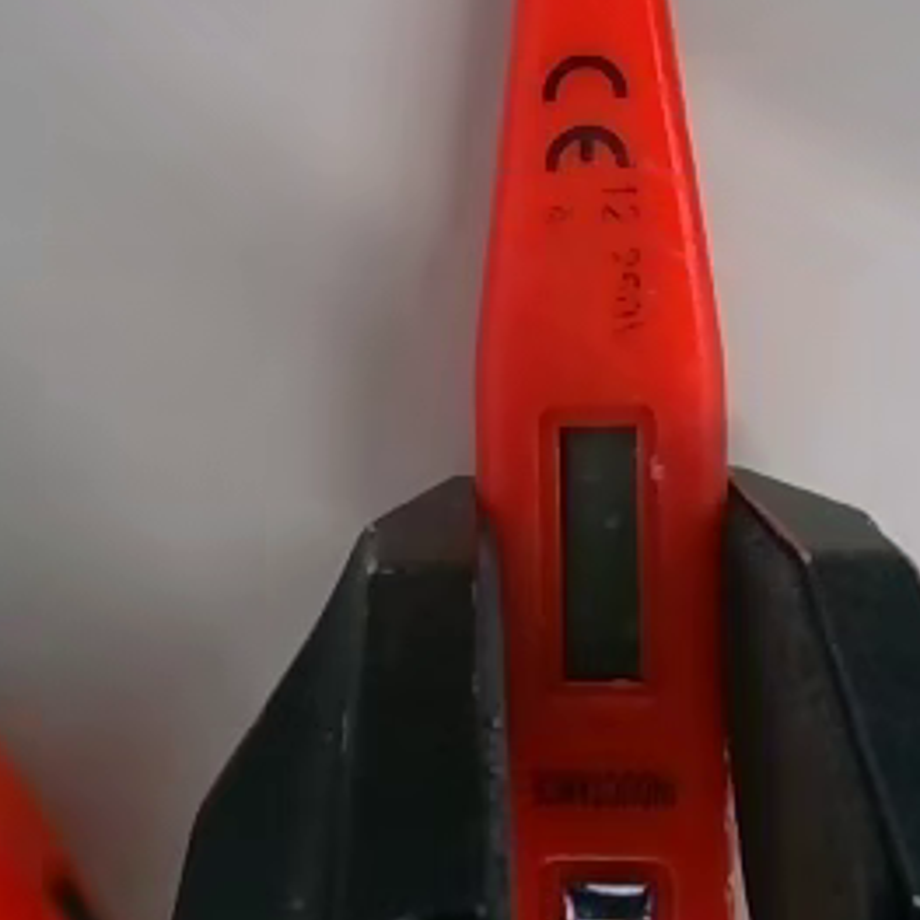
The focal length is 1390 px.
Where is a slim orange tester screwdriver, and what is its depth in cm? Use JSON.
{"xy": [603, 473], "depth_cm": 9.0}
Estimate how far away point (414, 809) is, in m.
0.066
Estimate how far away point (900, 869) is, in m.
0.063
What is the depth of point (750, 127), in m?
0.099
